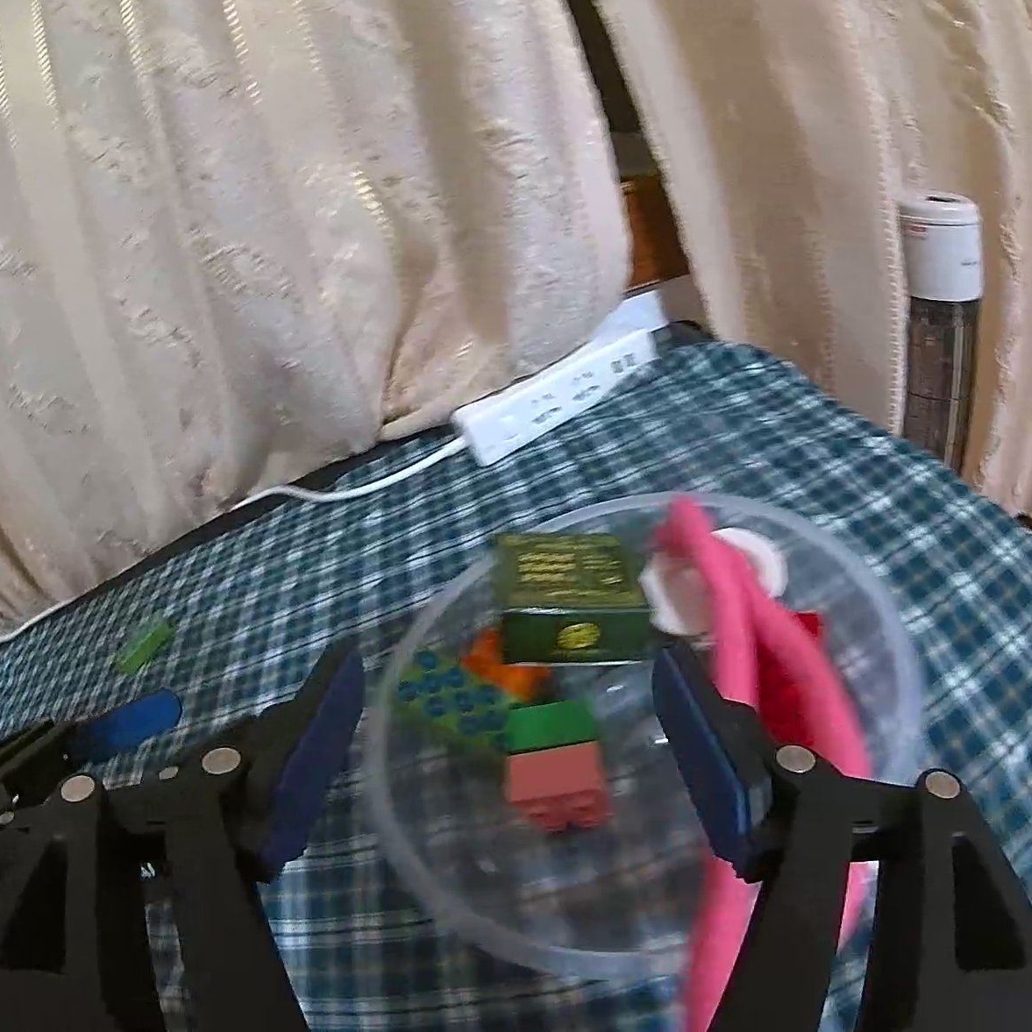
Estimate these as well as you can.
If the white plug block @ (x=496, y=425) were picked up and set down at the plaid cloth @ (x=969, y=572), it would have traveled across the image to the right.
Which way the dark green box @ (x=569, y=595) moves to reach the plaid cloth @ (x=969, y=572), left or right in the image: right.
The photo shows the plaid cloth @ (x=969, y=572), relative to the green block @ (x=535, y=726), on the right.
